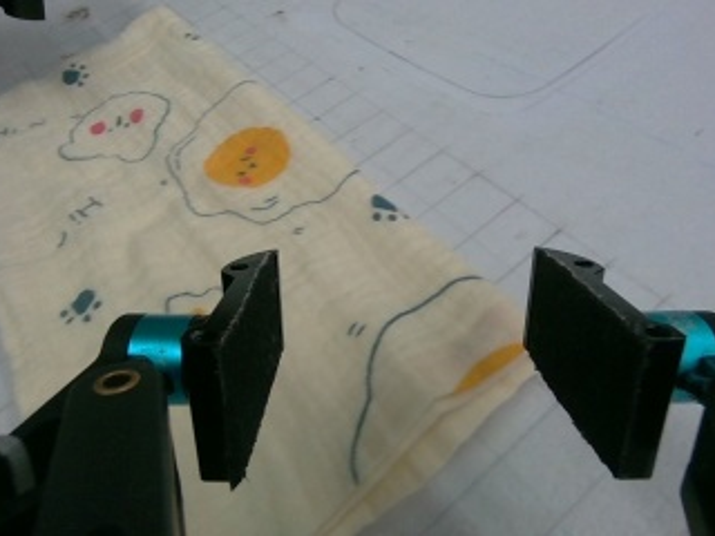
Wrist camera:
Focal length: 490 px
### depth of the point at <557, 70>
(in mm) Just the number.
216

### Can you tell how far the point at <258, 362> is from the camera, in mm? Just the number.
83

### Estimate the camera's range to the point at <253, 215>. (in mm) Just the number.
193

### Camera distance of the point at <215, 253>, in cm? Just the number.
18.7

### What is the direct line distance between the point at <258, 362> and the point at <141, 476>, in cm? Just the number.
3.4

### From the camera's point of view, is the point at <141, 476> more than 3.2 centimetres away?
yes

